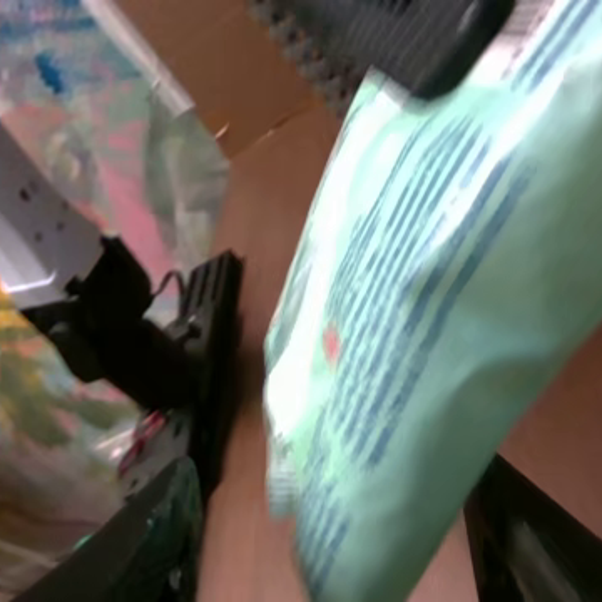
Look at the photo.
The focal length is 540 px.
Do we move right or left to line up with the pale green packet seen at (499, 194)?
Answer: Right, that's it.
